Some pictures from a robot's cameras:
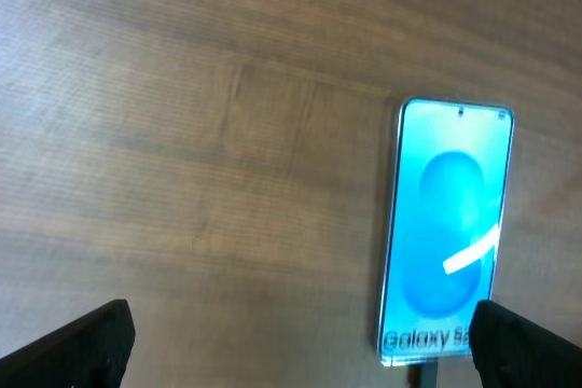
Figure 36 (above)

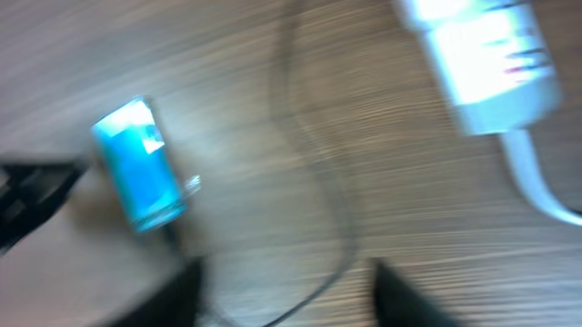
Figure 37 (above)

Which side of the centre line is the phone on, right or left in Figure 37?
Left
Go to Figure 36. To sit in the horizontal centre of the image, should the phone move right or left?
Left
